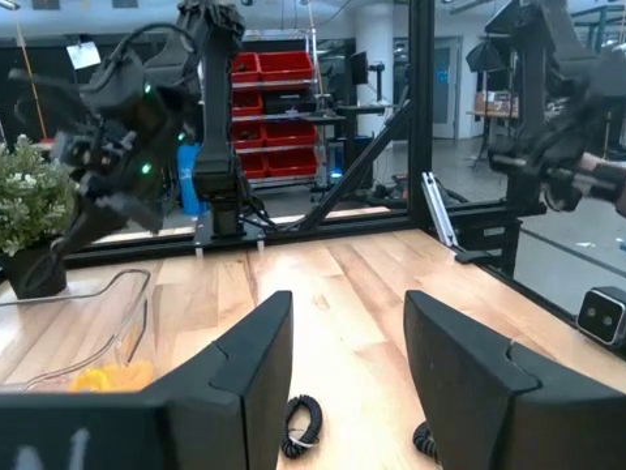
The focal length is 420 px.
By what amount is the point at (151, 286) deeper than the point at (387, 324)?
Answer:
The point at (151, 286) is farther by 0.143 m.
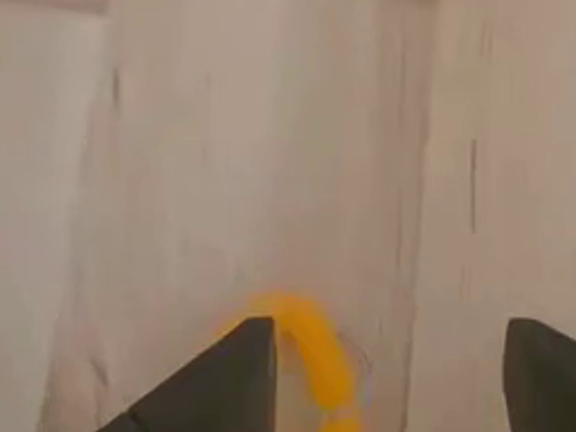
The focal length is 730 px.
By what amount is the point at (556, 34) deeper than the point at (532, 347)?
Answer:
The point at (556, 34) is farther by 0.125 m.
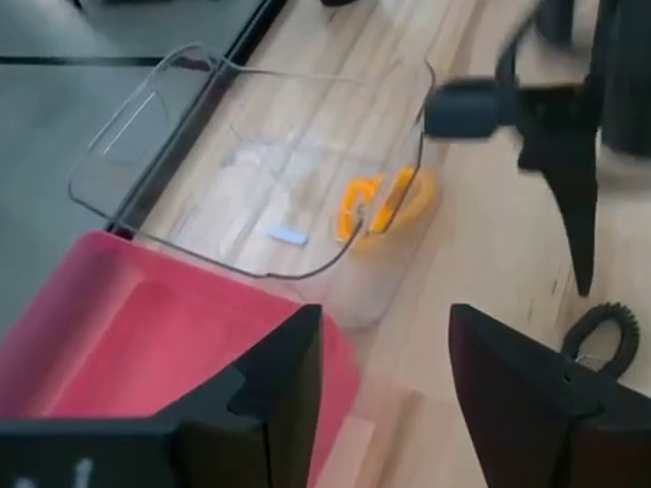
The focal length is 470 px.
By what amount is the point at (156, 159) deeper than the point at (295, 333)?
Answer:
The point at (156, 159) is farther by 0.378 m.
